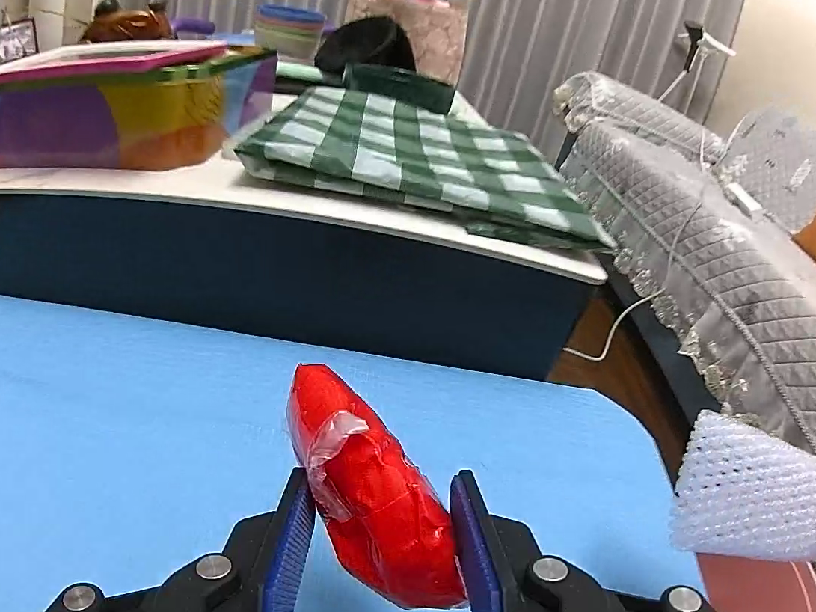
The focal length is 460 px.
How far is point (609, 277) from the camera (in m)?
1.140
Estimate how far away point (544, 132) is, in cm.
187.8
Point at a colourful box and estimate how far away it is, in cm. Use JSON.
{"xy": [101, 118], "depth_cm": 24.1}
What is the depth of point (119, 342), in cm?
28.5
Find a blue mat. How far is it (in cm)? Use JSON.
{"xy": [11, 440], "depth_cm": 20.8}
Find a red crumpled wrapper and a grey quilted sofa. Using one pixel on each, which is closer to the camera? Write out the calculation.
Red crumpled wrapper: at (378, 500), depth ~ 10.0 cm
Grey quilted sofa: at (759, 298), depth ~ 59.9 cm
Depths: 10.0 < 59.9
Answer: red crumpled wrapper
